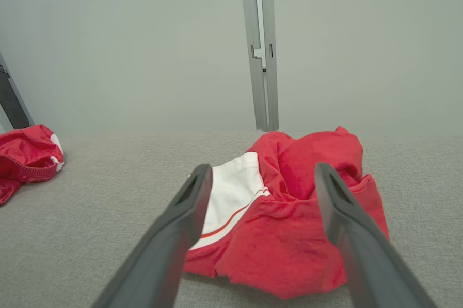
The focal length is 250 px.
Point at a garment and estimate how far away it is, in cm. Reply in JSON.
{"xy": [264, 247], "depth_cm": 18.8}
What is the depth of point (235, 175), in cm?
25.6
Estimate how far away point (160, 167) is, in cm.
40.6
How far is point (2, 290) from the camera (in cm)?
24.7
